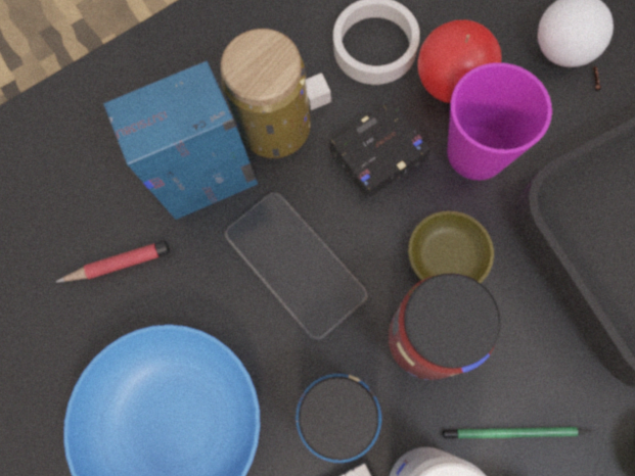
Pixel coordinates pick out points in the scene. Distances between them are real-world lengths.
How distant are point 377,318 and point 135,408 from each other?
0.25 meters

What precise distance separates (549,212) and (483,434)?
228 millimetres

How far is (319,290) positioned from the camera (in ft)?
2.01

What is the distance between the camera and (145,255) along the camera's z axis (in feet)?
2.05

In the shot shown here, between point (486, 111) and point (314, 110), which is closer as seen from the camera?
point (486, 111)

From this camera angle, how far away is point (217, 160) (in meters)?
0.56

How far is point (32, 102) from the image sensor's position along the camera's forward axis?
687mm

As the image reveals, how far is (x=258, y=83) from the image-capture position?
53.8cm

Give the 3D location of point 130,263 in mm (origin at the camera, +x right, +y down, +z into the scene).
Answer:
(-186, 25, 624)

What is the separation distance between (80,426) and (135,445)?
2.11 inches

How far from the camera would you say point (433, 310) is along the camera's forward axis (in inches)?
18.67

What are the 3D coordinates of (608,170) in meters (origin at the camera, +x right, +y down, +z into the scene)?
(0.297, -0.069, 0.639)

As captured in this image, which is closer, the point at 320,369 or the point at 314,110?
the point at 320,369

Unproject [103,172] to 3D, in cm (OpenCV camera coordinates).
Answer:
(-22.6, -7.0, 66.3)

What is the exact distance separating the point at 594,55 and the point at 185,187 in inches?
16.83

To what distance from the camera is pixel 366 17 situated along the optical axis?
0.70 meters

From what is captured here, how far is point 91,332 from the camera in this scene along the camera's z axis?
61.8cm

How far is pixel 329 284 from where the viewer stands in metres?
0.61

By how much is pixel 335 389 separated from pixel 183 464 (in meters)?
0.18

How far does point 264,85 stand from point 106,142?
22.6 cm
